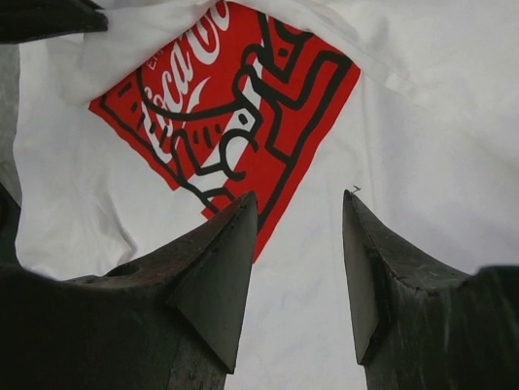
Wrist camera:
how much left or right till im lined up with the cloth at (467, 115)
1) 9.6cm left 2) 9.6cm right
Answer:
2) 9.6cm right
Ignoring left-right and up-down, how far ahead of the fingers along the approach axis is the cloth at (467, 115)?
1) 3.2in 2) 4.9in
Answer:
1) 3.2in
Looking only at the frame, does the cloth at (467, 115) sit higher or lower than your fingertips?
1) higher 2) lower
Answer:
1) higher
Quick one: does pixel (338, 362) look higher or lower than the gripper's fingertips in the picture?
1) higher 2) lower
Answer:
2) lower
